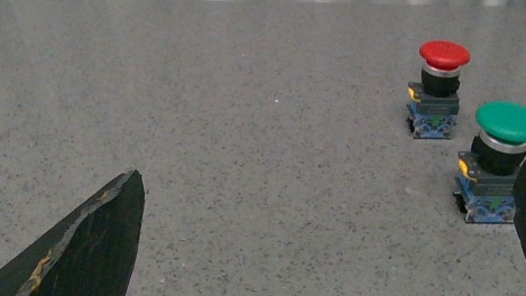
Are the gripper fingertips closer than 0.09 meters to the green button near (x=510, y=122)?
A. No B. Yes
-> A. No
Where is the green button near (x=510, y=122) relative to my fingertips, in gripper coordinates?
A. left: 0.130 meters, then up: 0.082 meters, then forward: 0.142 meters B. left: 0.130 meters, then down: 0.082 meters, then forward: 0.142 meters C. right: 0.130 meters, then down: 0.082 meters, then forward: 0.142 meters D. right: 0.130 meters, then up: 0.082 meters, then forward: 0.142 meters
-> C. right: 0.130 meters, then down: 0.082 meters, then forward: 0.142 meters
